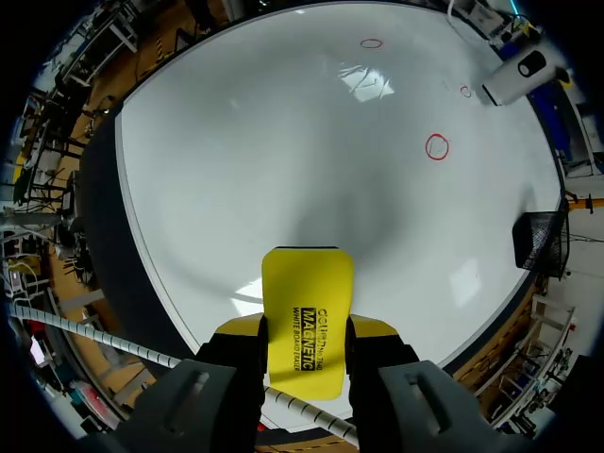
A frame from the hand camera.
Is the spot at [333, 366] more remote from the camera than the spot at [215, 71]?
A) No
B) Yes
A) No
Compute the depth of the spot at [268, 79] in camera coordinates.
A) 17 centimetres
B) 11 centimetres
A) 17 centimetres
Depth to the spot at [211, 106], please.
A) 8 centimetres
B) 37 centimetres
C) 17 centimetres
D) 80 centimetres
C) 17 centimetres
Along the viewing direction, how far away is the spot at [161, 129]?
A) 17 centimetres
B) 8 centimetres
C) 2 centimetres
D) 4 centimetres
A) 17 centimetres
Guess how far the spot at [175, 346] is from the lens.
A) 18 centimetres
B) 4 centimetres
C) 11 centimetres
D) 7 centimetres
A) 18 centimetres
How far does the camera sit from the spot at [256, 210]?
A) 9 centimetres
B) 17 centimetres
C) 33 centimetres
B) 17 centimetres
